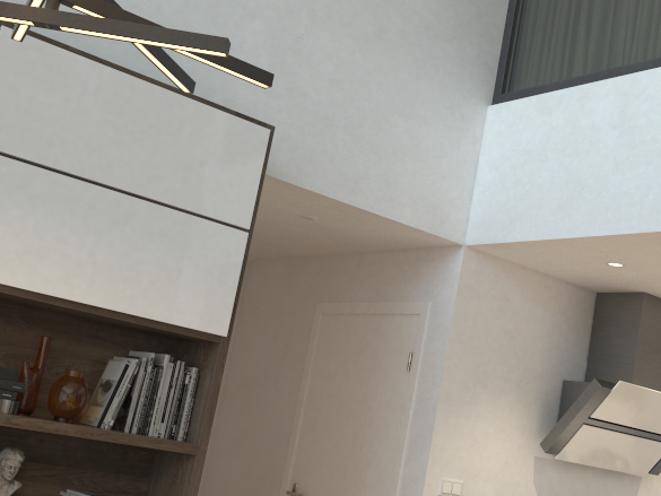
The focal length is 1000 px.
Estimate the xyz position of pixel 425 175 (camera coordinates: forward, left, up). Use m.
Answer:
(4.57, -0.44, 0.33)

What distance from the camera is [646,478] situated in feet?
17.6

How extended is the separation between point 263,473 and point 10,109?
9.79ft

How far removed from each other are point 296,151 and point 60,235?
1.22 meters

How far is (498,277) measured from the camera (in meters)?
4.80

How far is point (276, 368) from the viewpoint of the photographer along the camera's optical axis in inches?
226

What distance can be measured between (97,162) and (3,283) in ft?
1.61

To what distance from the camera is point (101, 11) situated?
5.66 feet

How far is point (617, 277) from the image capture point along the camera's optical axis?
4.72 m

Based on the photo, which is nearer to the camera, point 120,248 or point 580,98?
point 120,248

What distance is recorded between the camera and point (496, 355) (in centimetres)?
477

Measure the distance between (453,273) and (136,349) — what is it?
163cm

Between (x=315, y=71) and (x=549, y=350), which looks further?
(x=549, y=350)

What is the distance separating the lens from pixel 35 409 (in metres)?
3.51

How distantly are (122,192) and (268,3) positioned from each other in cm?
118

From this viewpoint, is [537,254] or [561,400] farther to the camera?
[561,400]

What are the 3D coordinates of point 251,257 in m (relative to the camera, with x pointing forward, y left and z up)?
(6.17, 0.48, -0.06)

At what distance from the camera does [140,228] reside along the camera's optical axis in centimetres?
340

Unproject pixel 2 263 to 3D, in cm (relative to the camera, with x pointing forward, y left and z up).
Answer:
(314, 100, -5)

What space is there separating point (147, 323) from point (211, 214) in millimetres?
443

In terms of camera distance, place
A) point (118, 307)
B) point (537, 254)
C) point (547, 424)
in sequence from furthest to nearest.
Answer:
1. point (547, 424)
2. point (537, 254)
3. point (118, 307)

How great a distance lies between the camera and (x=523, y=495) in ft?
15.8

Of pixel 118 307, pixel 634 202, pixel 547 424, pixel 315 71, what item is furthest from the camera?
pixel 547 424
